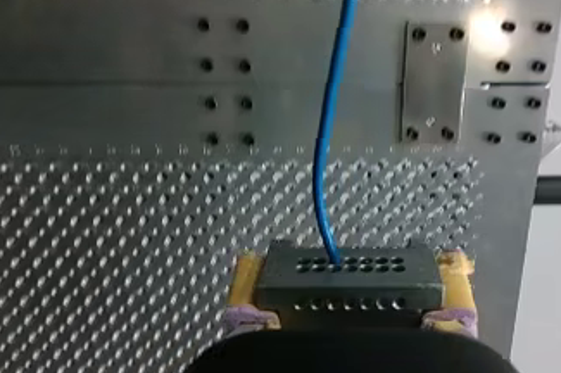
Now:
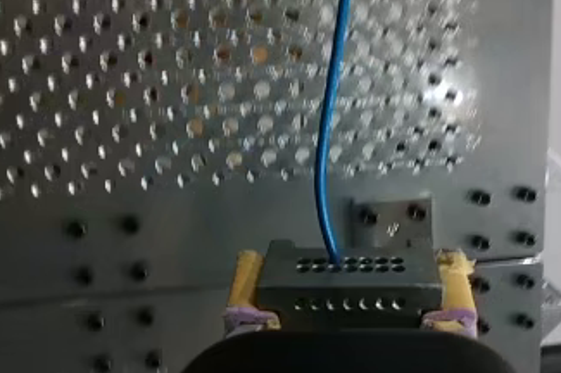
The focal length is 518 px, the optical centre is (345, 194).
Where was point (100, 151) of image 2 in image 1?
out of view
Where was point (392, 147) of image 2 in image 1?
out of view
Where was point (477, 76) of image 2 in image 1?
out of view
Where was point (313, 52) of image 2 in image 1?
out of view
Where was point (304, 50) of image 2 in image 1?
out of view
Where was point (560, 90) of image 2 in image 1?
out of view
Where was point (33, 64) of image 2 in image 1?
out of view
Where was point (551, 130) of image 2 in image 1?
out of view
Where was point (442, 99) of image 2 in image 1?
out of view
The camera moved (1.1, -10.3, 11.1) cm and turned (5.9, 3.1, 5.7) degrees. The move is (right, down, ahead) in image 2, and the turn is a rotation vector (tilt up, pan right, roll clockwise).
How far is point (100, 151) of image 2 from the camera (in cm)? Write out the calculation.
Match in image 1: out of view, so can't triangulate
Depth ≈ 29.6 cm
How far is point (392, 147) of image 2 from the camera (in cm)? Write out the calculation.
Match in image 1: out of view, so can't triangulate
Depth ≈ 31.5 cm
